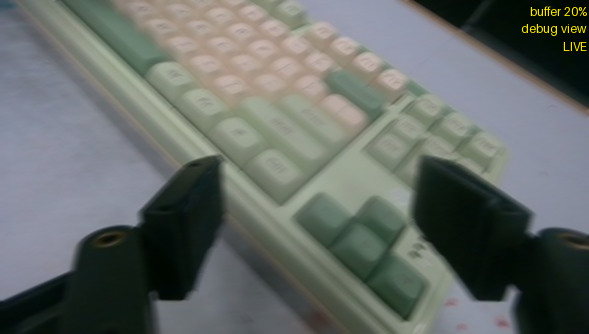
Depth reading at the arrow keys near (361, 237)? 12.0 cm.
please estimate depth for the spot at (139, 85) 14.6 cm.
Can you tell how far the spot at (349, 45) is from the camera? 19.4 cm.
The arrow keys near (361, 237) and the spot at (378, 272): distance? 1.4 cm.
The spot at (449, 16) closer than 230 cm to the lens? Yes.
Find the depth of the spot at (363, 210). 13.4 cm.
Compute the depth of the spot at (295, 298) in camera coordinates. 12.7 cm.
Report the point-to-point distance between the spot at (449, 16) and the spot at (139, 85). 168.7 cm.
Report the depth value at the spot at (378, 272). 11.7 cm.
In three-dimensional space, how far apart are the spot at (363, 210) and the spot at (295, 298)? 4.8 cm.
